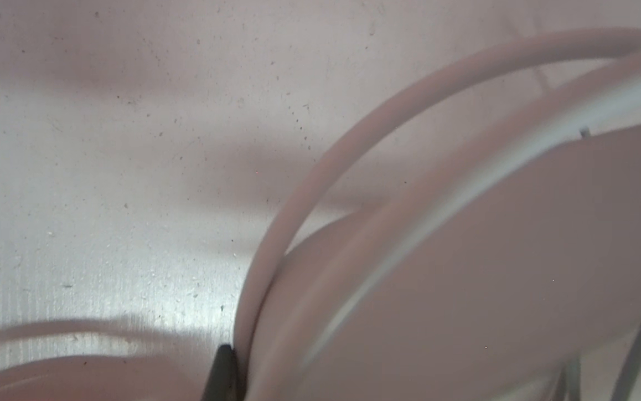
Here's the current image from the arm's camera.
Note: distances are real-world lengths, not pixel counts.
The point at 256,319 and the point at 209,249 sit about 3.5 inches from each other.
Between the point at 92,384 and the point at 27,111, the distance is 4.7 inches.
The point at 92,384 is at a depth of 6.4 inches.
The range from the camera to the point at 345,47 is 6.9 inches.
